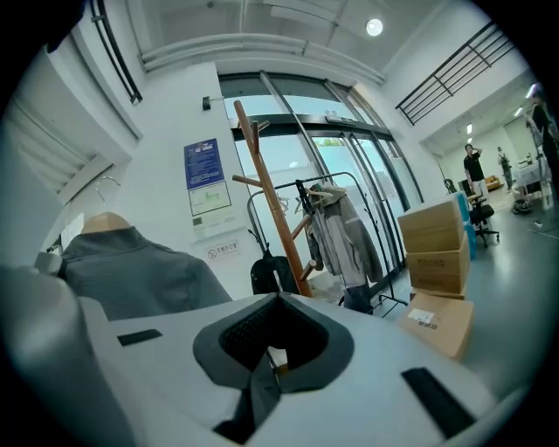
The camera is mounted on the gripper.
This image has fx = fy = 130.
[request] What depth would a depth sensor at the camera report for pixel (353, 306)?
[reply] About 1165mm
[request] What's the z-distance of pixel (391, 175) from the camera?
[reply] About 1926mm
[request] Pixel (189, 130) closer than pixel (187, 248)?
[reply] No
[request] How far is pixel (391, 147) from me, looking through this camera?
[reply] About 2239mm
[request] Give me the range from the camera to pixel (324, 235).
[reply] About 1053mm
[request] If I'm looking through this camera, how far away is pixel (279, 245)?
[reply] About 1192mm
